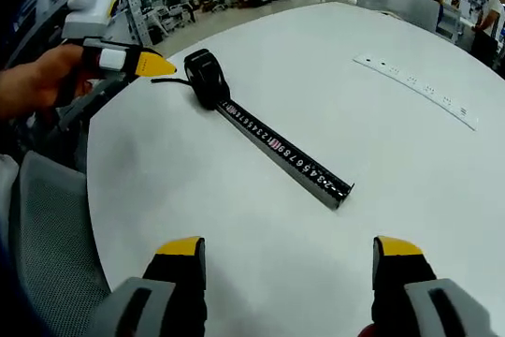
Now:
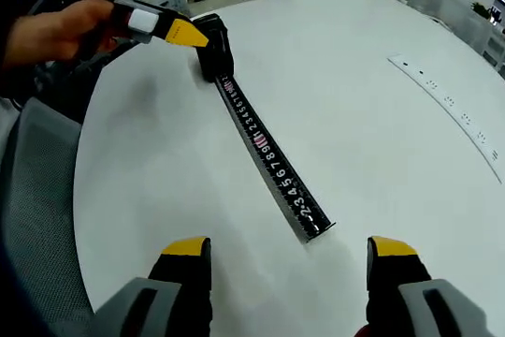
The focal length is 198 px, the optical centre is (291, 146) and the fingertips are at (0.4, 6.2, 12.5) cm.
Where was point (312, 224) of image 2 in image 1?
[336, 192]
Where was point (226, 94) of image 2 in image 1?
[231, 115]
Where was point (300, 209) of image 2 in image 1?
[323, 184]
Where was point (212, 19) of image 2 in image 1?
[202, 54]
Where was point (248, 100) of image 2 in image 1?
[253, 116]
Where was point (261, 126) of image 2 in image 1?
[271, 133]
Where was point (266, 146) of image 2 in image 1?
[281, 146]
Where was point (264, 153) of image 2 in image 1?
[281, 152]
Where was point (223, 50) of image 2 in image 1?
[219, 80]
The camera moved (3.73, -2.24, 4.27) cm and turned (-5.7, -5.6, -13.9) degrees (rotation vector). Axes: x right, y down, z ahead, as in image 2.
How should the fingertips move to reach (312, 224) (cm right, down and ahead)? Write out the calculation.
Same point in image 1: (336, 192)
Lens distortion: too large to triangulate
Depth by eye: about 14.5 cm
Right of the camera: about 1.6 cm
Down from the camera: about 6.1 cm
From the fingertips = (right, down, depth) - fingertips = (1.6, 6.1, 14.5) - (0.4, 6.2, 12.5) = (1.2, -0.1, 2.0) cm
Between the fingers? no
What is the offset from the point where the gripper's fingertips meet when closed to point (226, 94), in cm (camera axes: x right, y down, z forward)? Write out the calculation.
Same point in image 1: (231, 115)
Lens distortion: small
Corrected for the turn = (231, 115) rotated by (5.7, 5.6, 13.9) degrees = (262, 84)
Parallax in x = 262 - 226 = 36 px
Pixels from centre = 262 - 291 = -29 px
Depth = (focal length * move right - pixels from centre * move ahead) / parallax = (198 * 3.73 - (-29) * 4.27) / 36 = (738.54 - (-123.83)) / 36 = 862.37 / 36 = 24.0 cm
Right of the camera: about -8.4 cm
Down from the camera: about -6.7 cm
From the fingertips = (right, down, depth) - fingertips = (-8.4, -6.7, 24.0) - (0.4, 6.2, 12.5) = (-8.8, -12.9, 11.5) cm
Between the fingers? no
